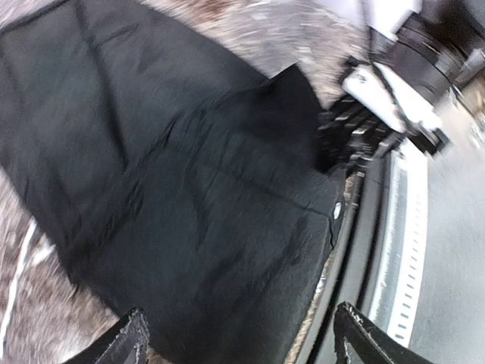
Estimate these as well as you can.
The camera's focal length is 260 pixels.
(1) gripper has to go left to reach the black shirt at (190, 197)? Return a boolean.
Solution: True
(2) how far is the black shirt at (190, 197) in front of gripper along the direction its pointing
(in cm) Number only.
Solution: 10.6
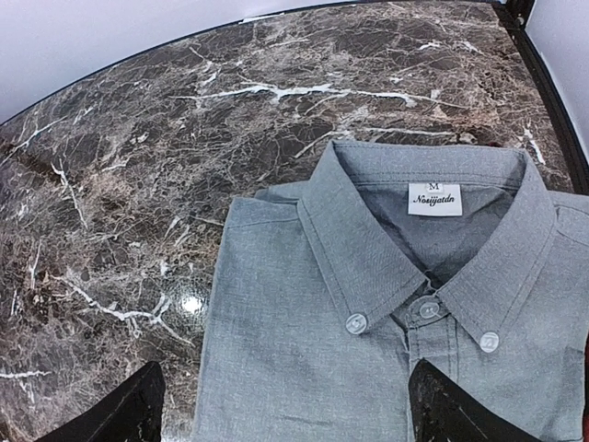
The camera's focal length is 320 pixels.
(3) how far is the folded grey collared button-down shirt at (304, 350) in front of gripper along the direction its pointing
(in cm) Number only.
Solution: 6.3
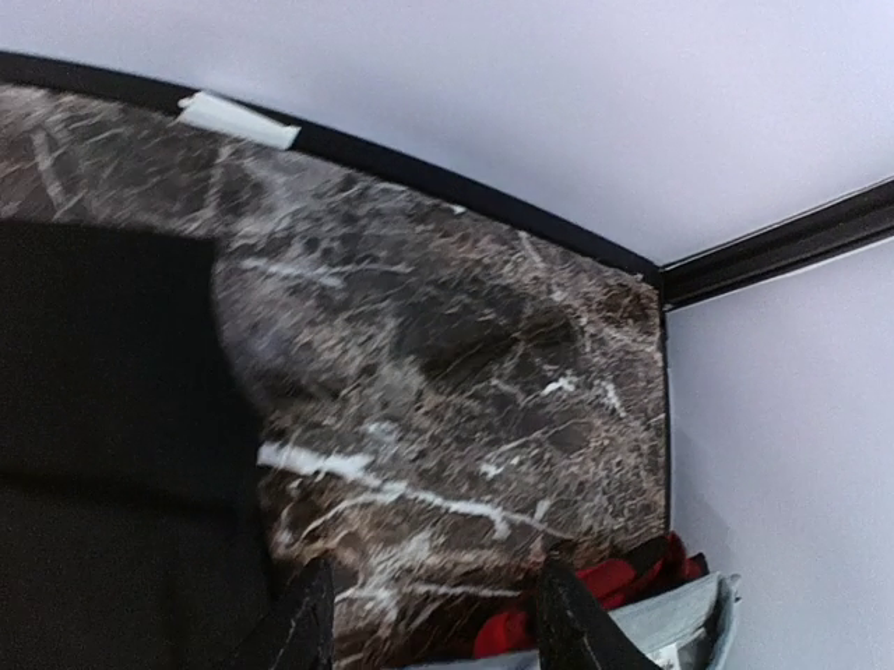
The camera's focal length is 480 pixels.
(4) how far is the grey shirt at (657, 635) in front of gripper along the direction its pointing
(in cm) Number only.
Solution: 4.0
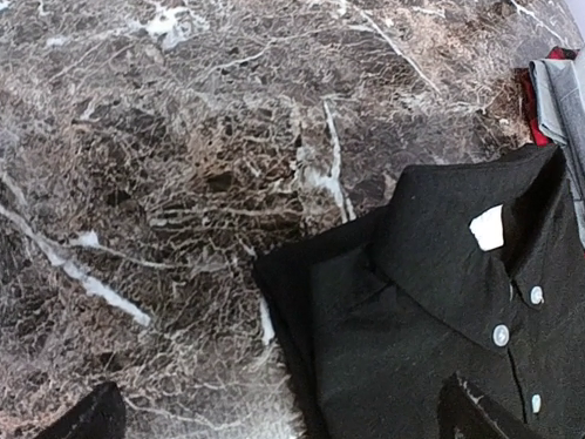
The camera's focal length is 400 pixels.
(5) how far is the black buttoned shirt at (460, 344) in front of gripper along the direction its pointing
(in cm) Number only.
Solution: 7.3
